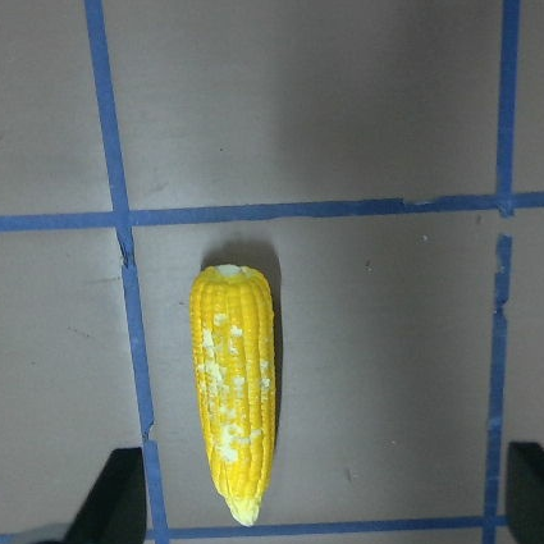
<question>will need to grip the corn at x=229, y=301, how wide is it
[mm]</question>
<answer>The width across the corn at x=229, y=301 works out to 47 mm.</answer>
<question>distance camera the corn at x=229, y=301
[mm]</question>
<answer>The range from the camera to the corn at x=229, y=301 is 338 mm.</answer>
